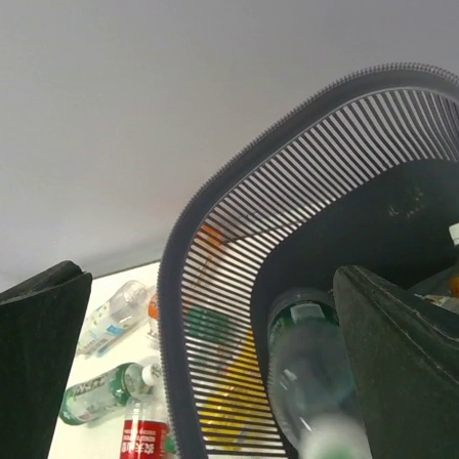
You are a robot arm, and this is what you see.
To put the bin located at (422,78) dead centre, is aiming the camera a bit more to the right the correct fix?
yes
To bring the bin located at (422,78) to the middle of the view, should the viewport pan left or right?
right
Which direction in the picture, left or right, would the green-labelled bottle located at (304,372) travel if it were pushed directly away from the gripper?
right
